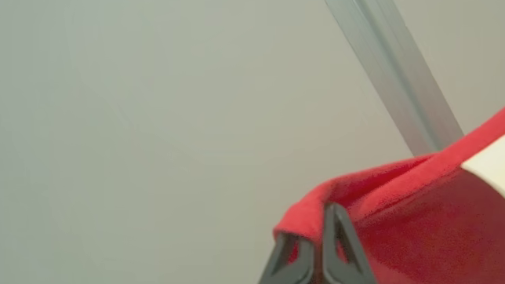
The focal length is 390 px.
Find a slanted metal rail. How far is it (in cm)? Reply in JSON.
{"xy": [379, 44], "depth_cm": 37.5}
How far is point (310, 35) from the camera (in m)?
0.364
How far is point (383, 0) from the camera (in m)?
0.367
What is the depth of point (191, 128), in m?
0.348
